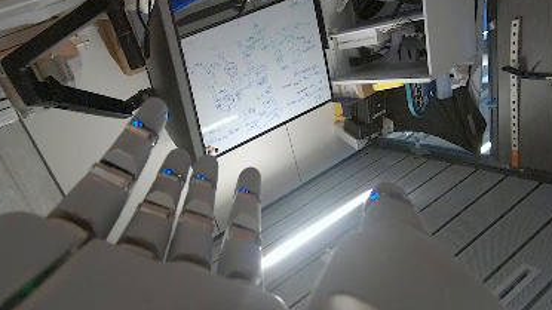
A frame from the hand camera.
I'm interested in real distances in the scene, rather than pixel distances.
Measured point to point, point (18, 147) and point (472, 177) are 292 cm apart.
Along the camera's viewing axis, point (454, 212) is 221 cm out.
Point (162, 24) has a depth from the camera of 67 cm.
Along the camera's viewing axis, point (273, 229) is 259 cm out.
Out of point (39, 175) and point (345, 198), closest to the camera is point (39, 175).
